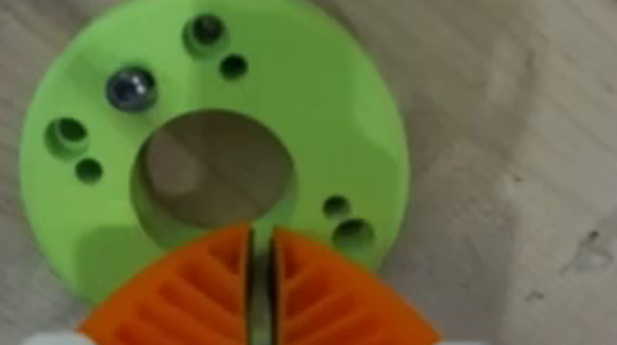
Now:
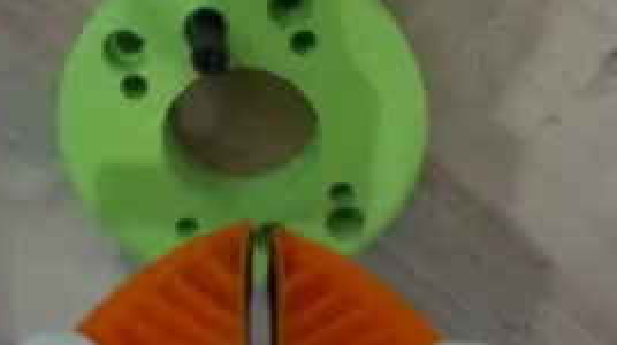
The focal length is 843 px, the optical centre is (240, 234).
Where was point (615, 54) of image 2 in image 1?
[593, 235]
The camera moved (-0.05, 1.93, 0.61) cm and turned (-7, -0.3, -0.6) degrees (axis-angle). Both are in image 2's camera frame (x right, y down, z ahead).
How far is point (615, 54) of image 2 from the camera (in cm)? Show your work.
Match in image 1: (593, 235)
Lens distortion: small
Corrected for the turn = (593, 235) rotated by (7, 0.3, 0.6) degrees = (601, 135)
Shift in y = 135 - 54 = 81 px
Pixels from centre = 135 - 234 = -99 px
Depth = (focal length * move down - pixels from centre * move ahead) / shift = (843 * 1.93 - (-99) * 0.61) / 81 = (1626.99 - (-60.39)) / 81 = 1687.38 / 81 = 20.8 cm
